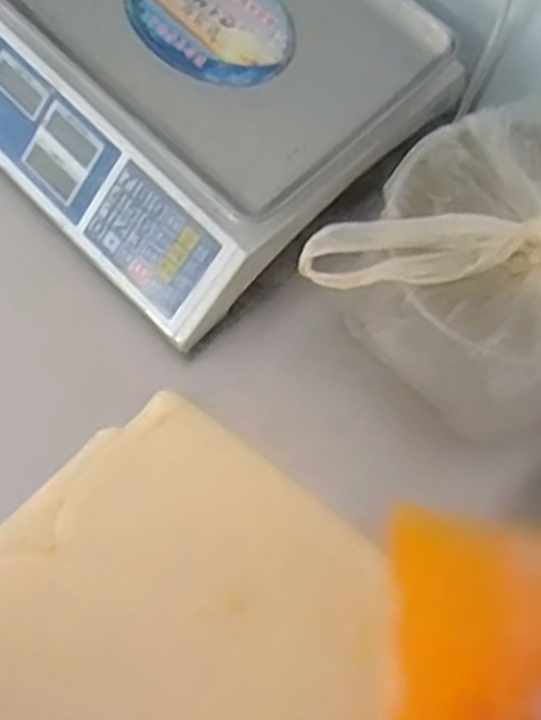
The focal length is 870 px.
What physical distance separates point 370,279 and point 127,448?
22.8cm

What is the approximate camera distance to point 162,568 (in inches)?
26.92

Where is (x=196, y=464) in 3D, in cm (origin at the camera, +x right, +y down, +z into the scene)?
(-5.9, 8.3, 68.9)

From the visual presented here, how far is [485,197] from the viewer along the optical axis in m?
0.62

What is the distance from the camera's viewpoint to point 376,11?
0.70 m

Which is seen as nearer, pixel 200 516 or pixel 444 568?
pixel 444 568

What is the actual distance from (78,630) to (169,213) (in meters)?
0.33

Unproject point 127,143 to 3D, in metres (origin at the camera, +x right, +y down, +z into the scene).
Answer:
(-0.112, -0.169, 0.668)

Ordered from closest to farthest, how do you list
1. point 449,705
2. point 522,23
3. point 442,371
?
point 449,705 → point 442,371 → point 522,23

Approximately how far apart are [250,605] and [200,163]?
349 mm

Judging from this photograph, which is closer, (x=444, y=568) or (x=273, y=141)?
(x=444, y=568)

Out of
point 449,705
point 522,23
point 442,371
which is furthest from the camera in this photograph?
point 522,23

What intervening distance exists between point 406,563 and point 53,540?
286mm

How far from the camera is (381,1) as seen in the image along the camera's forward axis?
0.71 meters

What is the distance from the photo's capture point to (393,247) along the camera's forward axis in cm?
61.3

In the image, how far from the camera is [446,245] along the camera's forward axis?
60.8cm

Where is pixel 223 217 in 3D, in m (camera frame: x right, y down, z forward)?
(-0.036, -0.107, 0.649)

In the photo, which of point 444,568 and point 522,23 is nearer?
point 444,568

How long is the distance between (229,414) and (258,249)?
0.15 metres

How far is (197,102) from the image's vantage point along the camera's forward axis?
66.3cm

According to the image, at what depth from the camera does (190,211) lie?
65.4 cm

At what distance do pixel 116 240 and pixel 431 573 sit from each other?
14.25 inches

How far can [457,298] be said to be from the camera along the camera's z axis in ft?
1.98
